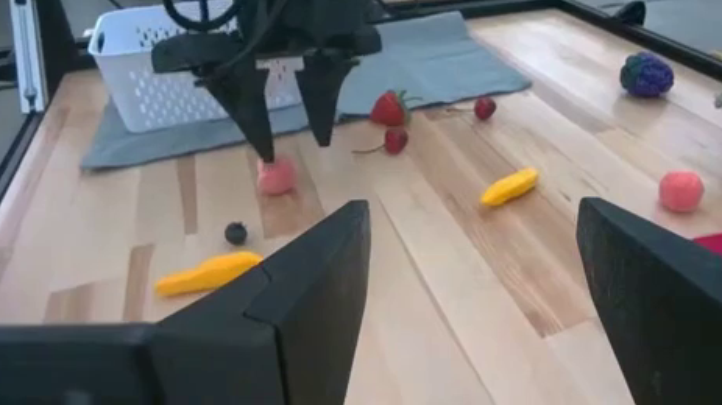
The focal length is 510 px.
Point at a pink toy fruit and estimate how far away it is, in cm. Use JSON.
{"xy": [680, 189], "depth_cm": 37.8}
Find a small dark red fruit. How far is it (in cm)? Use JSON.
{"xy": [485, 106], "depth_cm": 50.7}
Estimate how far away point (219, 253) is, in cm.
34.3
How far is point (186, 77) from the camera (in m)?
0.462
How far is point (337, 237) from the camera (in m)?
0.084
